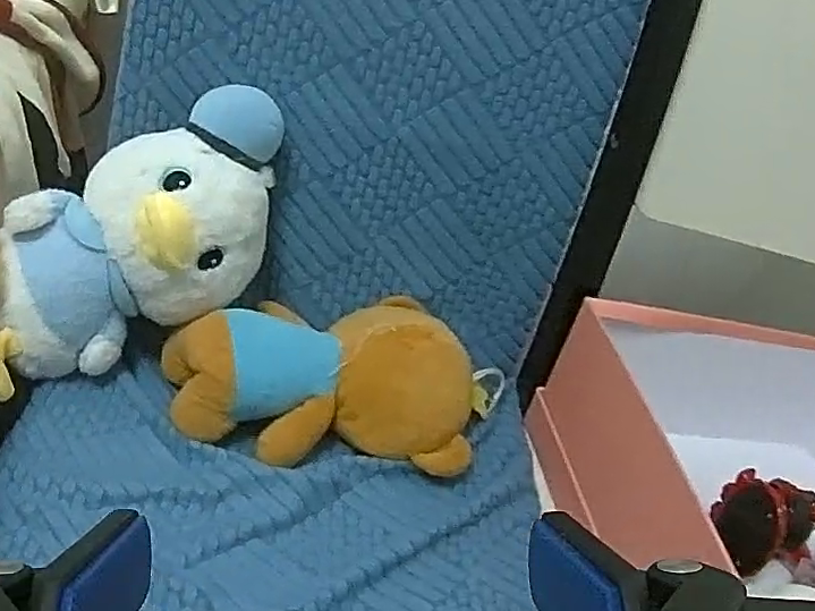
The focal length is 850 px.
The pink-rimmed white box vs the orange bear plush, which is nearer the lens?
the orange bear plush
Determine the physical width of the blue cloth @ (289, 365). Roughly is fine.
0.08 m
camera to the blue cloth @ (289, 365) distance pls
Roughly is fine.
0.61 m
